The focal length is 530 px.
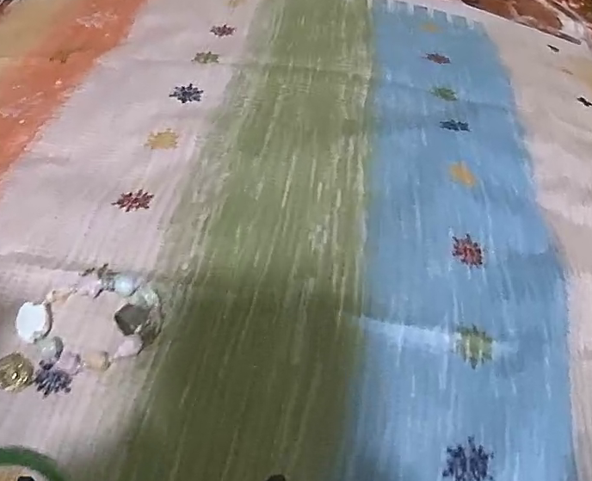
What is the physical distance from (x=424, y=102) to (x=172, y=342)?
0.270 m

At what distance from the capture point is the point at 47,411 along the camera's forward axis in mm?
205

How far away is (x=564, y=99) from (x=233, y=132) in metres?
0.306

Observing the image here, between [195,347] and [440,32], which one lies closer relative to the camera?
[195,347]

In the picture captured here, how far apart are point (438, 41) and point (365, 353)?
0.349 metres

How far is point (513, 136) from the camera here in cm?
37.3

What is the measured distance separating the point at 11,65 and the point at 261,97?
0.236 m

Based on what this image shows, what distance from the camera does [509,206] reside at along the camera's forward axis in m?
0.318

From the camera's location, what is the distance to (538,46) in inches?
19.77

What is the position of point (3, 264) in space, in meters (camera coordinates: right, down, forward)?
(-0.160, 0.008, 0.260)

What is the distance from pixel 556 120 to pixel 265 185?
0.266 metres

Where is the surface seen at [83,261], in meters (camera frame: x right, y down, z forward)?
(-0.112, 0.009, 0.266)

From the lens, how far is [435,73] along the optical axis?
425 mm

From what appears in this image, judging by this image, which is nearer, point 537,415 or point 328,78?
point 537,415

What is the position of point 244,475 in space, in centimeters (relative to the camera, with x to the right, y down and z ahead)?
(-1.8, 9.3, 19.6)

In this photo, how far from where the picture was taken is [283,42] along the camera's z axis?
43.9 cm

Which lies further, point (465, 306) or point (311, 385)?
point (465, 306)

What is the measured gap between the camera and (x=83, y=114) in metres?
0.358

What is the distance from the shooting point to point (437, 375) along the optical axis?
23.4 centimetres

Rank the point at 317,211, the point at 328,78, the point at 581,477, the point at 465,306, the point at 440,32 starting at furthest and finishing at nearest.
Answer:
the point at 440,32 > the point at 328,78 > the point at 317,211 > the point at 465,306 > the point at 581,477

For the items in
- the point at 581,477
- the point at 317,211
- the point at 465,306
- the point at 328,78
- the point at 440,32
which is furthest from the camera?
the point at 440,32

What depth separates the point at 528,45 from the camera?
49.9 centimetres

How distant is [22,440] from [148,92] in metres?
0.273
